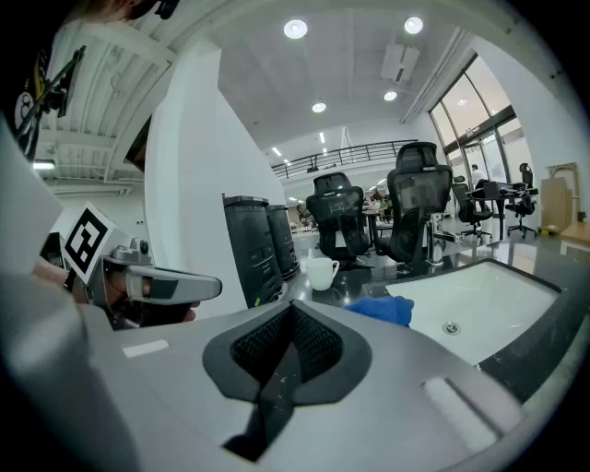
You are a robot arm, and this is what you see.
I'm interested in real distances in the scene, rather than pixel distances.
The straight-line distance between point (236,272) and point (171,185) is 49.7 cm.
The picture puts point (236,272) at a depth of 68.3 cm.
From the lens, point (179,188) is about 43.6 cm away.
In this photo, of point (301,175) and point (239,223), the one closer to the camera is point (239,223).
The difference in camera distance, point (239,220) minus point (179,241), is 53.9 cm.
The distance between the lens and point (171,185) is 40.8 cm.
